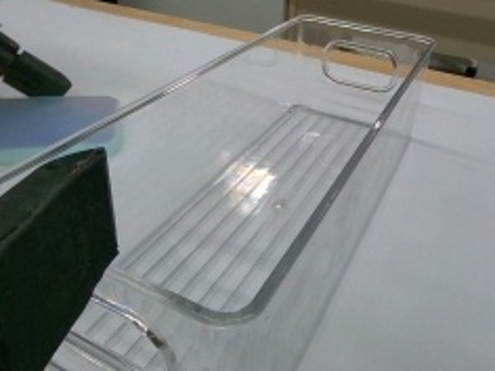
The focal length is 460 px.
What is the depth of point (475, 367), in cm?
17.4
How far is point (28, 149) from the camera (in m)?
0.281
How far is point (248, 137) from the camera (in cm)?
30.3
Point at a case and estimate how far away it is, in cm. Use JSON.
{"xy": [254, 162], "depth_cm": 28.9}
